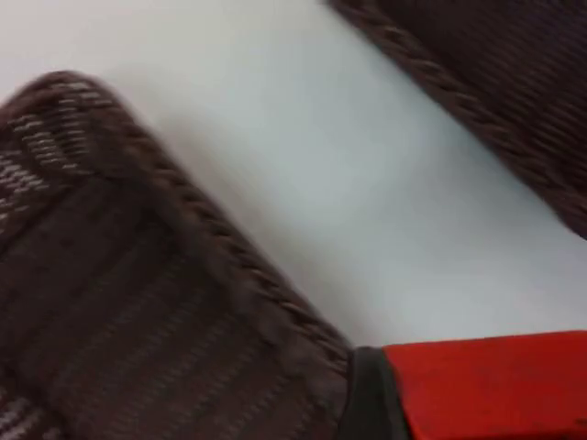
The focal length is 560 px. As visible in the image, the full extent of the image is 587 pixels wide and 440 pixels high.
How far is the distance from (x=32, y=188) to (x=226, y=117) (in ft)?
0.40

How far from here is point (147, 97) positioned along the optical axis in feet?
1.18

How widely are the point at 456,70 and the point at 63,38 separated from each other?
0.25 meters

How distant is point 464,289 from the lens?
33.8 cm

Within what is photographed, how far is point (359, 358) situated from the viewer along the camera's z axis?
0.11m

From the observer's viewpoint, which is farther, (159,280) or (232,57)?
(232,57)

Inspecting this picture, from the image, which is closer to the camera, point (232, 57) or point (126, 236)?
point (126, 236)

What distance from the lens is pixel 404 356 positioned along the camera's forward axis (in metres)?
0.11

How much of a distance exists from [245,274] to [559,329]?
0.19 m

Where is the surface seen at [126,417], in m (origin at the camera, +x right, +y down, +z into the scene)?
(-0.096, 0.106, 0.326)

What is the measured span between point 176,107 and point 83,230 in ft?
0.32

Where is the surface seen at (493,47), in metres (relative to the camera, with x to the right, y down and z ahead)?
(0.120, -0.113, 0.336)

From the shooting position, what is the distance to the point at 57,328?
0.34 metres

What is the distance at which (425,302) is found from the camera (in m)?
0.34

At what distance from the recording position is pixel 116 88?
361mm

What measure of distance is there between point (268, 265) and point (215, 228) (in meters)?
0.03

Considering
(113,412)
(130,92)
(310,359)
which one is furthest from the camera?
(130,92)

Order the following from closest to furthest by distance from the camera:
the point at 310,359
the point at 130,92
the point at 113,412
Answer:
the point at 310,359 → the point at 113,412 → the point at 130,92

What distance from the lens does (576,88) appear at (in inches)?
13.05

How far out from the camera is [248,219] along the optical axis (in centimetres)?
34.8

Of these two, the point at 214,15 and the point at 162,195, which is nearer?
the point at 162,195

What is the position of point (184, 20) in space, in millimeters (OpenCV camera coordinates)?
(-70, -140, 365)

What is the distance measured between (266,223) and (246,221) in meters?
0.01
